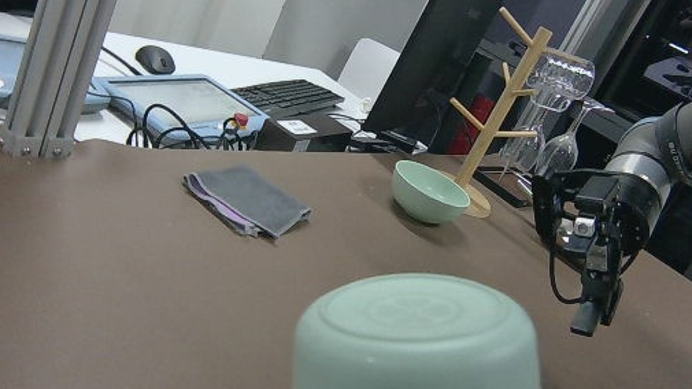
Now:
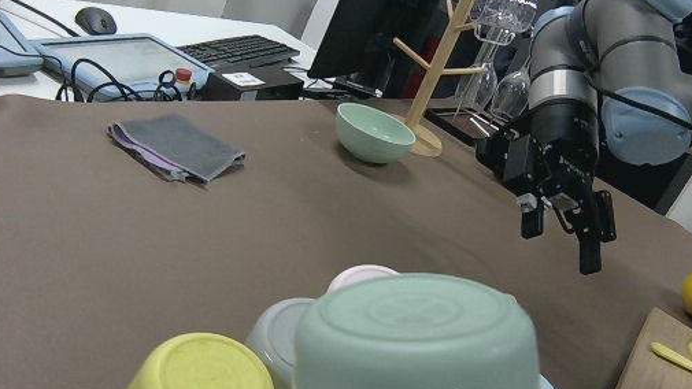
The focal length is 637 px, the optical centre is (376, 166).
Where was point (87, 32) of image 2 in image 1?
[147, 70]
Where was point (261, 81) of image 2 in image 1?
[313, 130]
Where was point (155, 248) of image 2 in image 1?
[234, 306]
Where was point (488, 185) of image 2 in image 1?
[538, 251]
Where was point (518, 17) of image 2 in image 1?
[575, 85]
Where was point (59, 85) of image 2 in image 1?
[129, 127]
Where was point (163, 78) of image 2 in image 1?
[227, 125]
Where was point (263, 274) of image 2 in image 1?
hidden
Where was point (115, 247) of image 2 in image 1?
[198, 303]
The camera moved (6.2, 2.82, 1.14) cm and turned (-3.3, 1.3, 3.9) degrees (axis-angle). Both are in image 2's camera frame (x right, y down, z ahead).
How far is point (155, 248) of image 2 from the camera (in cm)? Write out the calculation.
Same point in image 1: (234, 306)
Lens distortion: small
Corrected for the turn = (234, 306) rotated by (3.3, -1.3, -3.9) degrees = (229, 278)
Shift in x = 229 - 155 = 74 px
Pixels from centre = 229 - 376 = -147 px
Depth = (focal length × move right - pixels from centre × move ahead) / shift = (637 × 6.2 - (-147) × 1.14) / 74 = (3949.4 - (-167.58)) / 74 = 4116.98 / 74 = 55.6 cm
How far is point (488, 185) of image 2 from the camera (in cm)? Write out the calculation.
Same point in image 1: (538, 251)
Lens distortion: small
Corrected for the turn = (538, 251) rotated by (3.3, -1.3, -3.9) degrees = (526, 203)
Shift in x = 526 - 488 = 38 px
Pixels from centre = 526 - 376 = 150 px
Depth = (focal length × move right - pixels from centre × move ahead) / shift = (637 × 6.2 - 150 × 1.14) / 38 = (3949.4 - 171) / 38 = 3778.4 / 38 = 99.4 cm
